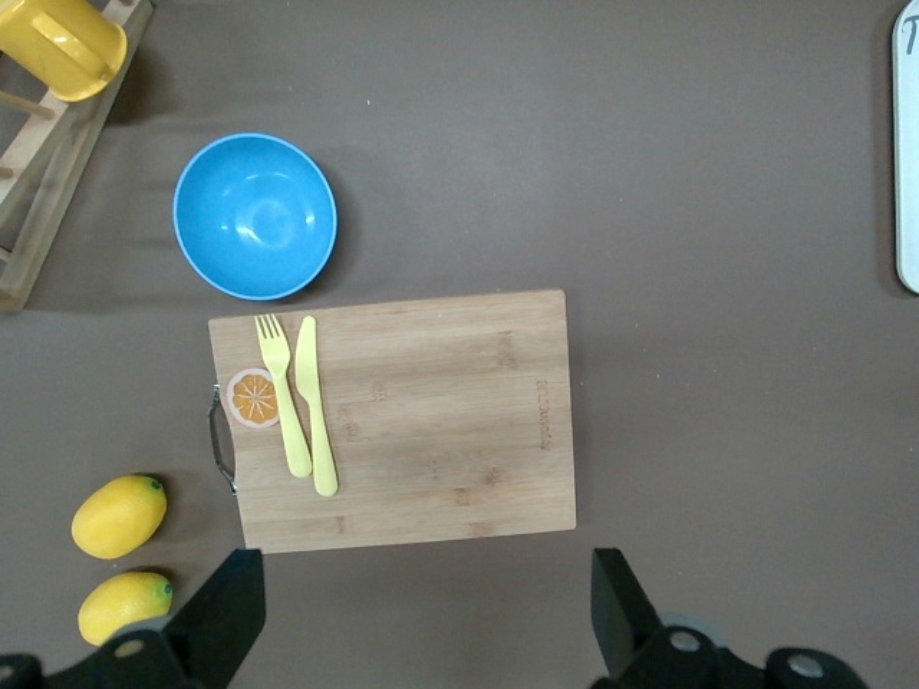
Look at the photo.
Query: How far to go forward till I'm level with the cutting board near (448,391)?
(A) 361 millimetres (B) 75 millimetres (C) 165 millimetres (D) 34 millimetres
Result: (A) 361 millimetres
